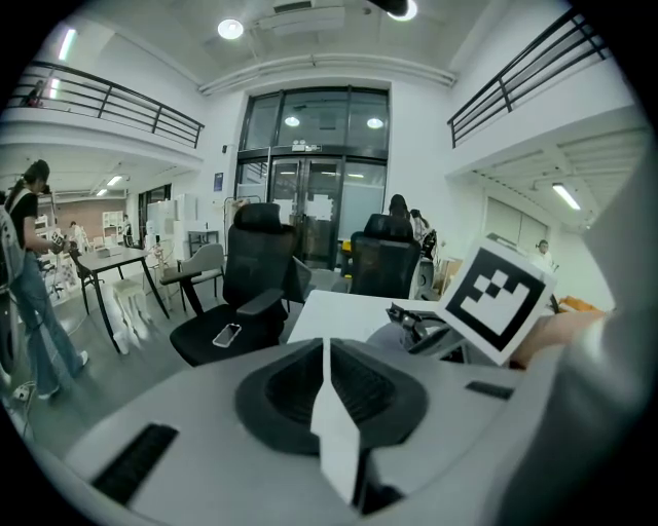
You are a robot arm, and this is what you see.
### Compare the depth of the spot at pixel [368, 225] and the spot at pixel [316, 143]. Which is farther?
the spot at pixel [316, 143]

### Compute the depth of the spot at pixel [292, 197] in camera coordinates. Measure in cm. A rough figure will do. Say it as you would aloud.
three hundred twenty-two centimetres

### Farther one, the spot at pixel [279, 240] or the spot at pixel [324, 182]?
the spot at pixel [324, 182]

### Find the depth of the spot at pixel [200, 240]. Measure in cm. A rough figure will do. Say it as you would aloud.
three hundred twenty-seven centimetres

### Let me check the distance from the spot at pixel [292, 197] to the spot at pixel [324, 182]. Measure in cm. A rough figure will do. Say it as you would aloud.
seventy-seven centimetres

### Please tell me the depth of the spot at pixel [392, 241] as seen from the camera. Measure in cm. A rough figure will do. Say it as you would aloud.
one hundred four centimetres

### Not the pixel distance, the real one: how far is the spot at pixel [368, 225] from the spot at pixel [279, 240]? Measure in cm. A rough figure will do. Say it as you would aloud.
sixty-two centimetres

